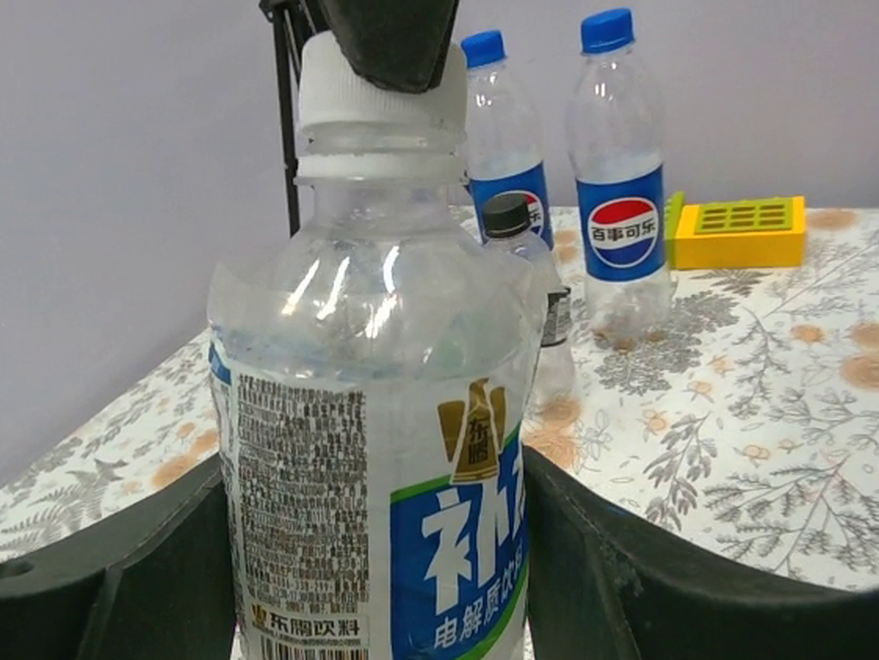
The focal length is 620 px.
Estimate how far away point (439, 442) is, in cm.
9.7
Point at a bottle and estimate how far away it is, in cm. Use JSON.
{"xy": [376, 348], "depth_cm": 9.5}
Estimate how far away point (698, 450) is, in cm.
39.0
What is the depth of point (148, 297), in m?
0.70
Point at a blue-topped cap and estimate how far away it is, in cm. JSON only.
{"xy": [607, 32], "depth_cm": 36.6}
